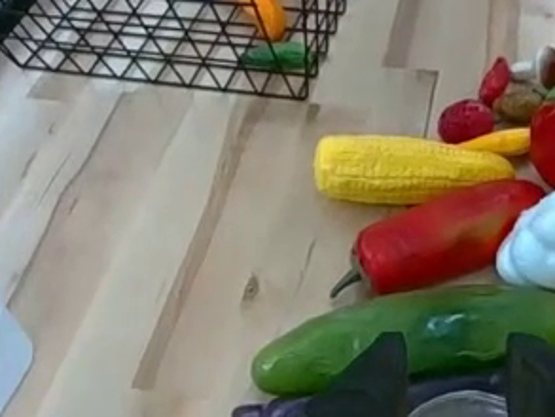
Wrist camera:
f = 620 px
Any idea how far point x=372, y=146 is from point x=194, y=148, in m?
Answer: The distance is about 0.137 m.
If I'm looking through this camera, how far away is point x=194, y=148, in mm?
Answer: Approximately 443 mm.
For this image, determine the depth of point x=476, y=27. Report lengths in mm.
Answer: 467 mm from the camera.
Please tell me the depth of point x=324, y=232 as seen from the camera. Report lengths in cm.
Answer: Looks like 37.6 cm.
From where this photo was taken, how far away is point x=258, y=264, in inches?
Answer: Estimated at 14.6 in.
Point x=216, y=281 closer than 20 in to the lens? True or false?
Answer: true
